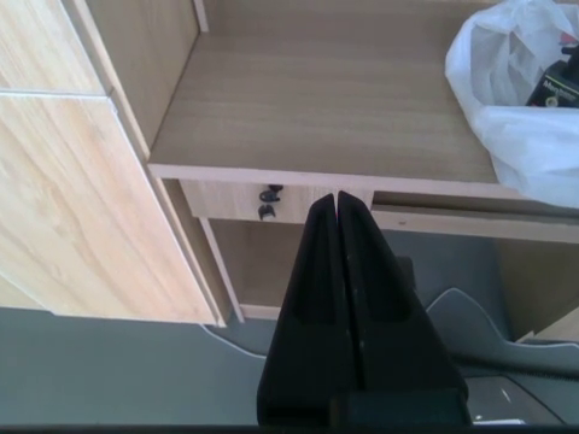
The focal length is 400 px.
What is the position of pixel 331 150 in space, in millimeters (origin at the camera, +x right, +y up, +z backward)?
(57, 93, -561)

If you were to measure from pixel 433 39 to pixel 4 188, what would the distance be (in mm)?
764

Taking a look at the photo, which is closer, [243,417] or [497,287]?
[243,417]

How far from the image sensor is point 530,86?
63.1cm

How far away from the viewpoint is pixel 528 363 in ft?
3.487

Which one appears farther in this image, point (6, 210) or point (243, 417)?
point (243, 417)

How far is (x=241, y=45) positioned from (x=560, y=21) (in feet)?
1.628

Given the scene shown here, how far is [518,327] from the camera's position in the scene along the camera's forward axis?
1.075 m

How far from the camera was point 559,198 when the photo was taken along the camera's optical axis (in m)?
0.491

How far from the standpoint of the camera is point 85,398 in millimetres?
1031

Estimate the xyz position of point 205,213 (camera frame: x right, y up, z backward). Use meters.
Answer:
(-0.139, 0.004, -0.666)

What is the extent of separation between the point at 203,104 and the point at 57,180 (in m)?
0.246

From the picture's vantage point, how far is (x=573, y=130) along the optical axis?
45.7 cm

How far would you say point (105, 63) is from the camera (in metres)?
0.453

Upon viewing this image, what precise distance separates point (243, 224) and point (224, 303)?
20.8cm

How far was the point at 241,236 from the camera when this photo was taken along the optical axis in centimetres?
100.7

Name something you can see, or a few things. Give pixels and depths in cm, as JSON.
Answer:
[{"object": "bag", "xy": [545, 97], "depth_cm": 52.6}]

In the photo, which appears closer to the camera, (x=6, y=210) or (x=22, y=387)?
(x=6, y=210)
